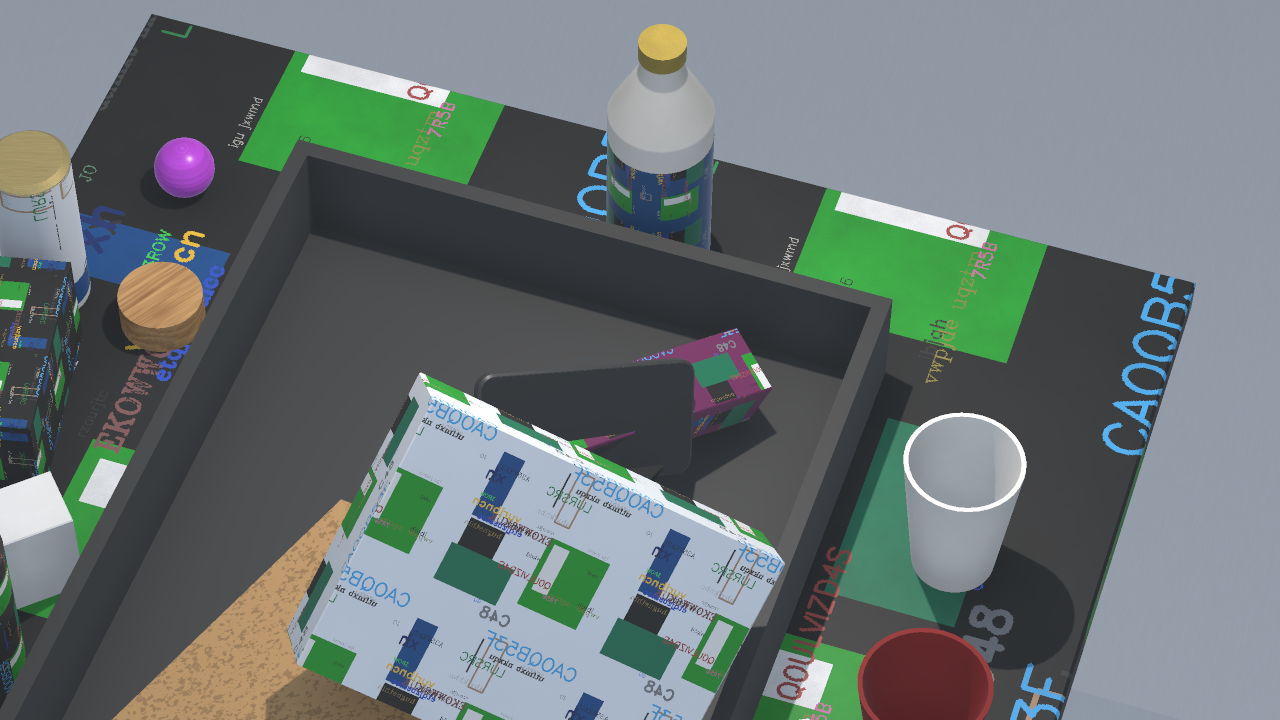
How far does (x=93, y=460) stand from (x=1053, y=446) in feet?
1.984

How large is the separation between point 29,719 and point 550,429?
1.163ft

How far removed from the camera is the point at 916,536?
7.811ft

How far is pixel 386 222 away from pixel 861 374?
1.125 feet

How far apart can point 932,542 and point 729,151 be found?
3.676 feet

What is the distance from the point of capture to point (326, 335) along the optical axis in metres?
2.526

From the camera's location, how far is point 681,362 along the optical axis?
240.7 centimetres

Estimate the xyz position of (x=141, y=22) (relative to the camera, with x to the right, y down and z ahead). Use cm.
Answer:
(-44.8, -30.4, 353.2)

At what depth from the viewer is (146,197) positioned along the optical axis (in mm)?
2599

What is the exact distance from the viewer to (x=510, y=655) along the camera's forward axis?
7.236 ft

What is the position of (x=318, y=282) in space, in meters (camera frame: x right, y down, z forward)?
(-0.209, -0.050, 2.552)

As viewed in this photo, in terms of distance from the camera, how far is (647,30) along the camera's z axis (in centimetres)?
240.9

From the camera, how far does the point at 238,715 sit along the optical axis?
7.386 feet

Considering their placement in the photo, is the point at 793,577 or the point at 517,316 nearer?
the point at 793,577

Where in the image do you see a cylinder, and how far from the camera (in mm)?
(161,306), 2511 mm

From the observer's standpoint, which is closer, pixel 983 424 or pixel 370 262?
pixel 983 424

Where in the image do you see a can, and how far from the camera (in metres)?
(41, 204), 2.440 metres

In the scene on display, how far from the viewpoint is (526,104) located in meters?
3.477

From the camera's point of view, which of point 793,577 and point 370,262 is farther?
point 370,262
